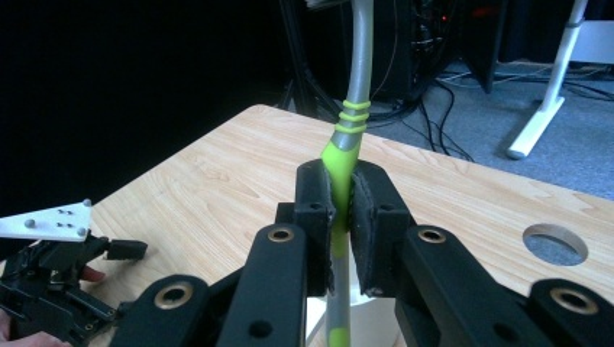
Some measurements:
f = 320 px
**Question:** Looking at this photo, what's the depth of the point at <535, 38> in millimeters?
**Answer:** Maybe 1686 mm.

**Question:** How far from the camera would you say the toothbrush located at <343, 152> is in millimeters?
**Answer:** Its depth is about 96 mm.

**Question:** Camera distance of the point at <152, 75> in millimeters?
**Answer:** The depth is 1029 mm.

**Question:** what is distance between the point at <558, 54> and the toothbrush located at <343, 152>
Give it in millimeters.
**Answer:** Roughly 1643 mm in a straight line.

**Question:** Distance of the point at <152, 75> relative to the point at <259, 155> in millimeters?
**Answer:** Looks like 726 mm.

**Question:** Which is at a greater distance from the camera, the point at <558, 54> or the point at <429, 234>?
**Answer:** The point at <558, 54> is farther.

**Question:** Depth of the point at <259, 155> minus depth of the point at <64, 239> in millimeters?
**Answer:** That's about 259 mm.

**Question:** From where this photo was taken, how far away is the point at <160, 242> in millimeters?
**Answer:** 412 mm from the camera.

